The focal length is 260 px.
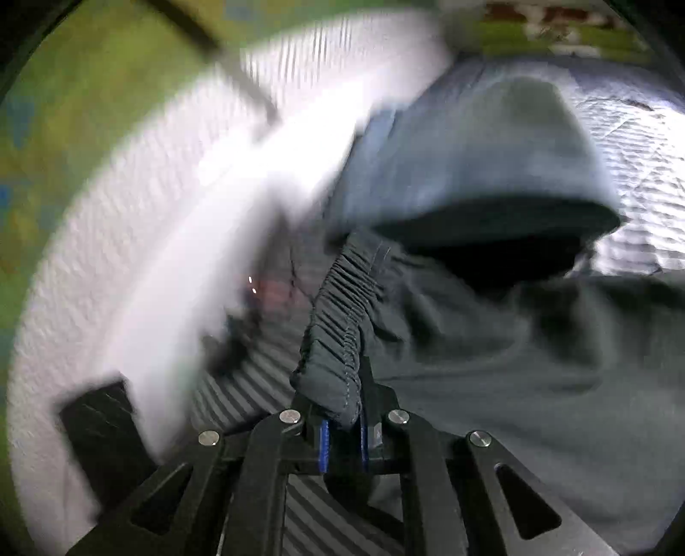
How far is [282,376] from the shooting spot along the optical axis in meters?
0.325

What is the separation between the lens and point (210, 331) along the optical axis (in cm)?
48.4

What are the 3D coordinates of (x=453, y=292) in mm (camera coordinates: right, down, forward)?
(77, -2, 175)

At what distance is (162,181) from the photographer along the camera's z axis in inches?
12.79

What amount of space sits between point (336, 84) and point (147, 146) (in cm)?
52.9

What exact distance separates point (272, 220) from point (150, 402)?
18.71 inches

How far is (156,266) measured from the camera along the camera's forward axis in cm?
36.9

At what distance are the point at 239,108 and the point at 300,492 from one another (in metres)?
0.589

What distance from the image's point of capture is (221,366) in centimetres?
42.1

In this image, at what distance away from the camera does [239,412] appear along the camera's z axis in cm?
33.5

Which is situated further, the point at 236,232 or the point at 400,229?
the point at 236,232

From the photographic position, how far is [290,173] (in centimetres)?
56.1

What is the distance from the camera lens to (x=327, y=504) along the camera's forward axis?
0.616ft

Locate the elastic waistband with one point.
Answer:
(342, 316)

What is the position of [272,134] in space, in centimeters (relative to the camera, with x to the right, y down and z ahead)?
(-15.3, -34.3, 47.4)

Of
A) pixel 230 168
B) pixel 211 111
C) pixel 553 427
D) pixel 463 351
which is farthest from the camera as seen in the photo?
pixel 230 168

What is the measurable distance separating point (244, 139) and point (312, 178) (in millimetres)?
244

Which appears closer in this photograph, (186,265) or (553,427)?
(553,427)
